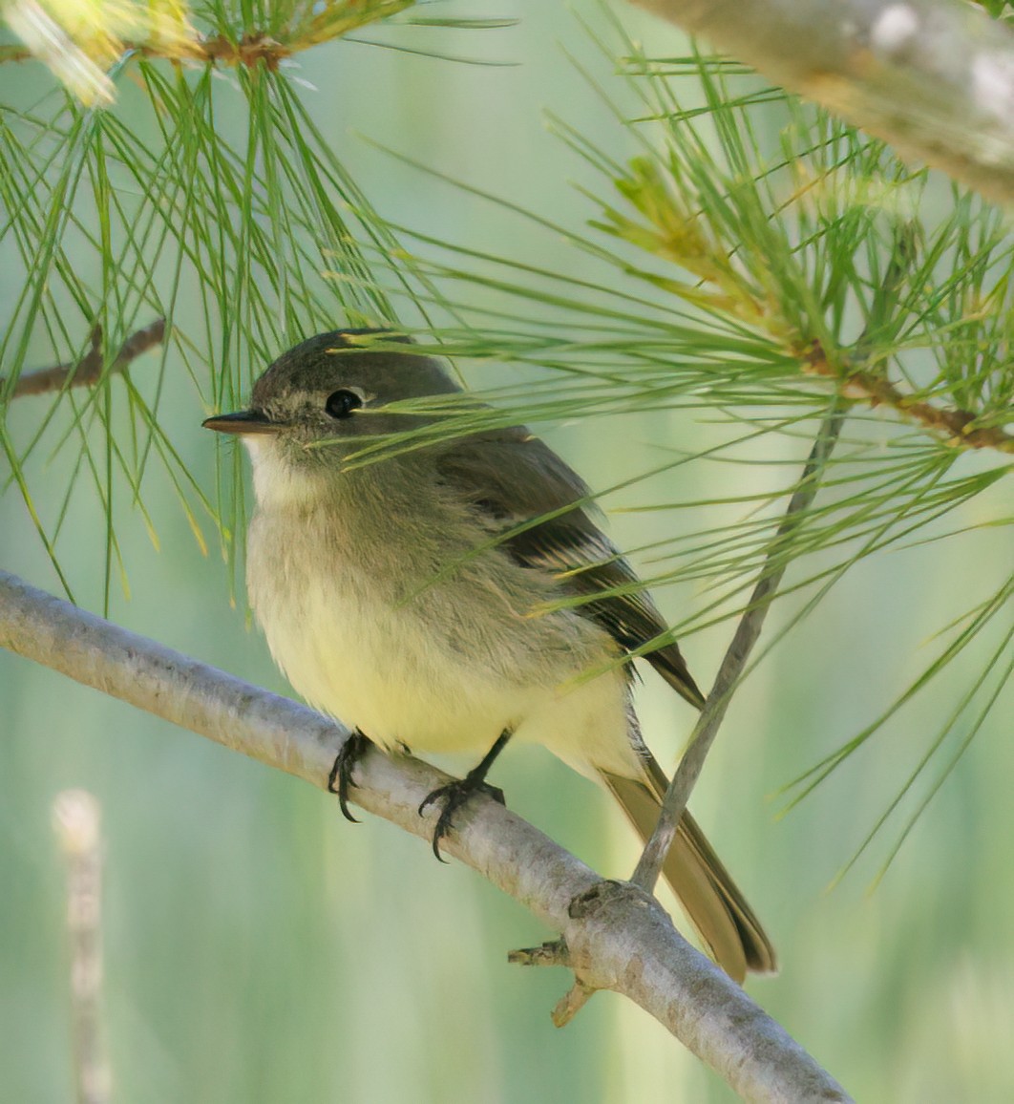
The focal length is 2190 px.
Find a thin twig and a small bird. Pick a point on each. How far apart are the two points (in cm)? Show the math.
Thin twig: pixel (734, 657), depth ≈ 30.4 cm
Small bird: pixel (455, 599), depth ≈ 36.0 cm
Offset across the image ≈ 4.0 cm
Depth offset = 36.0 − 30.4 = 5.6 cm
Straight-line distance = √(offset across the image² + depth offset²) = √(4.0² + 5.6²) = 6.9 cm
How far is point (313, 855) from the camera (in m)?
0.502
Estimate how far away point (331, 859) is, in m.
0.504
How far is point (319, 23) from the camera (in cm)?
29.1
